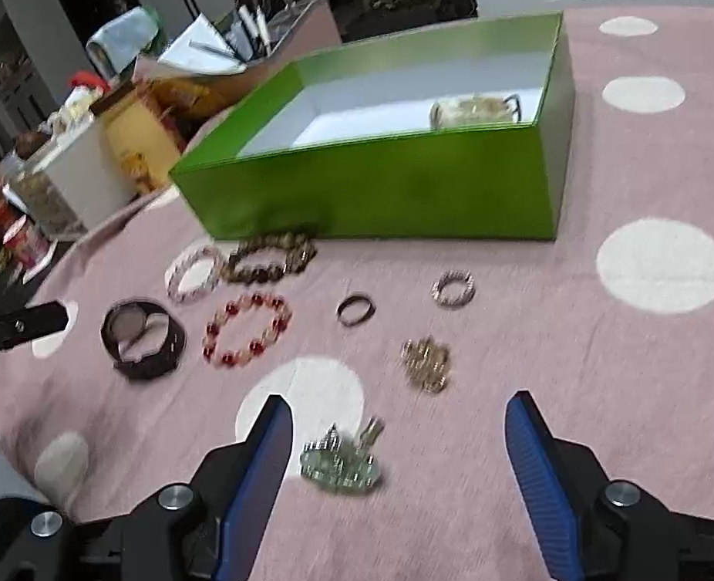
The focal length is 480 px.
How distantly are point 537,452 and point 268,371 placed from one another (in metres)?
0.19

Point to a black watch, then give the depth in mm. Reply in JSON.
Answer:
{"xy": [143, 338], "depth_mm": 330}

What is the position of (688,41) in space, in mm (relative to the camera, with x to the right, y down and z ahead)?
(347, -269, 363)

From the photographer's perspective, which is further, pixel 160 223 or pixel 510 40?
pixel 160 223

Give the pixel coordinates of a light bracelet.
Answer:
(475, 110)

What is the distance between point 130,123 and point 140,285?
0.714 ft

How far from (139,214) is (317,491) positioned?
0.43 metres

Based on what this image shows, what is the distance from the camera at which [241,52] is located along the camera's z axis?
23.40 inches

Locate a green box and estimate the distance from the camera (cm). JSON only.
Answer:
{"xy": [377, 184], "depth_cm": 26.7}

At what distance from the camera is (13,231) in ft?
1.75

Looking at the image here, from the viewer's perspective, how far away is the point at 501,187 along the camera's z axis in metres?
0.23

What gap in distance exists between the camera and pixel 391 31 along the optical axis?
1740 millimetres

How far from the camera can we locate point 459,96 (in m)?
0.41

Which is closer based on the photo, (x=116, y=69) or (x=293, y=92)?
(x=293, y=92)

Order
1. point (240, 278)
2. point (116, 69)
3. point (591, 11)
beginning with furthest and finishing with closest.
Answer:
1. point (116, 69)
2. point (591, 11)
3. point (240, 278)

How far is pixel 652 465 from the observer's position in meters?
0.15

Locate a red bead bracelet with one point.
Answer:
[247, 329]

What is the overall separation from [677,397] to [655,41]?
42.7 cm

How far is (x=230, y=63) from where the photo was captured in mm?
567

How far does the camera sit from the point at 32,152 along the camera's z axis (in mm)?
470

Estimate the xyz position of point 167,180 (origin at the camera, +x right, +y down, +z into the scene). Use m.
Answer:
(-0.228, -0.128, 0.525)
